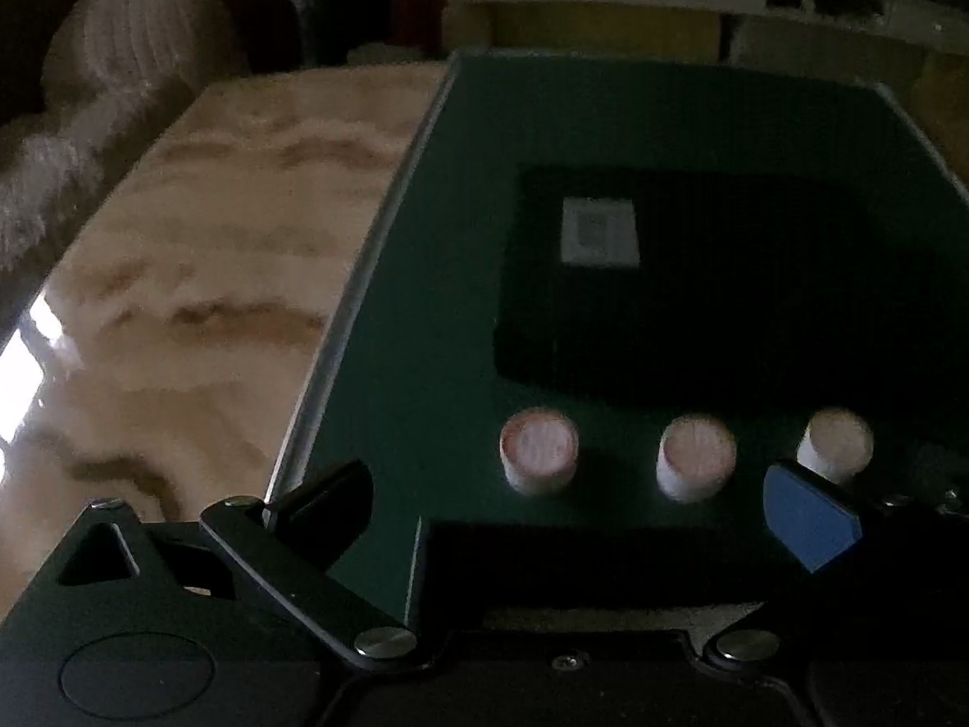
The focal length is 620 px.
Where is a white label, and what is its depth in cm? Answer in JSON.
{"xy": [599, 234], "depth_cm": 38.6}
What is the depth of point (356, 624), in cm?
6.4
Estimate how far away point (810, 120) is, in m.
0.612
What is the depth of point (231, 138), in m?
0.604
